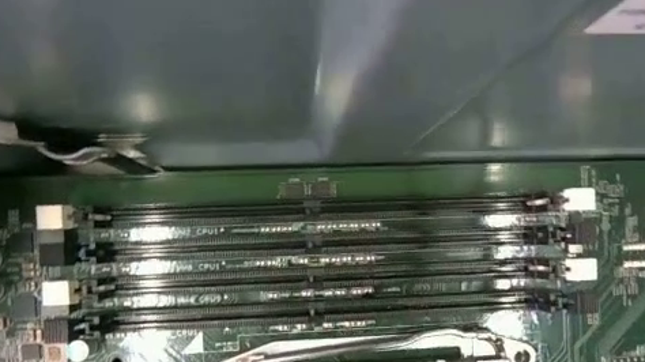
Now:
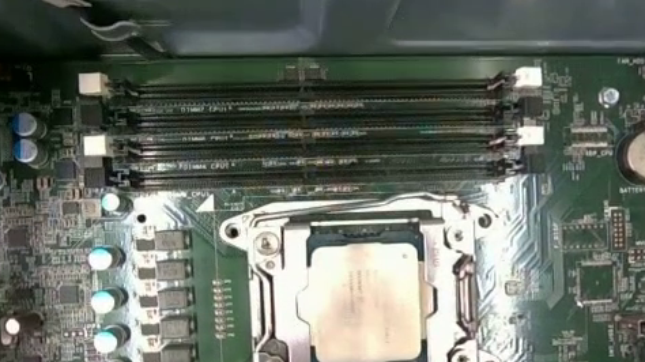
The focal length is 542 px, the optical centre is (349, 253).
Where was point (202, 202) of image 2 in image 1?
[188, 341]
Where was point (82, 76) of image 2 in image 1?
[40, 209]
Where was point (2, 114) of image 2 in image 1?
out of view
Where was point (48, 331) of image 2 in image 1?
out of view
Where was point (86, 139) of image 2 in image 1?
[45, 286]
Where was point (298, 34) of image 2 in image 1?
[305, 145]
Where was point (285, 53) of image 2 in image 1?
[288, 164]
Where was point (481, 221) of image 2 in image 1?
[517, 357]
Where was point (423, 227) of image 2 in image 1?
out of view
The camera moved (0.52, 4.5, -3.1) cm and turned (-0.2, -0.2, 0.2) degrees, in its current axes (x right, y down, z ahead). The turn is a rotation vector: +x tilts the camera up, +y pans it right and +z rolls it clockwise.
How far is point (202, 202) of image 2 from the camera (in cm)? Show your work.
Same point in image 1: (188, 341)
Lens distortion: small
Without the rotation = (188, 341) rotated by (0.2, 0.2, -0.2) degrees = (190, 340)
Shift in y = 340 - 202 = 138 px
Pixels from centre = 340 - 253 = 87 px
Depth = (focal length * move down - pixels from centre * move ahead) / shift = (542 * 4.5 - 87 * (-3.1)) / 138 = (2439 - (-269.7)) / 138 = 2708.7 / 138 = 19.6 cm
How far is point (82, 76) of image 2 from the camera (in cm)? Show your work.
Same point in image 1: (40, 209)
Lens distortion: small
Without the rotation = (40, 209) rotated by (0.2, 0.2, -0.2) degrees = (42, 208)
Shift in y = 208 - 76 = 132 px
Pixels from centre = 208 - 253 = -45 px
Depth = (focal length * move down - pixels from centre * move ahead) / shift = (542 * 4.5 - (-45) * (-3.1)) / 132 = (2439 - 139.5) / 132 = 2299.5 / 132 = 17.4 cm
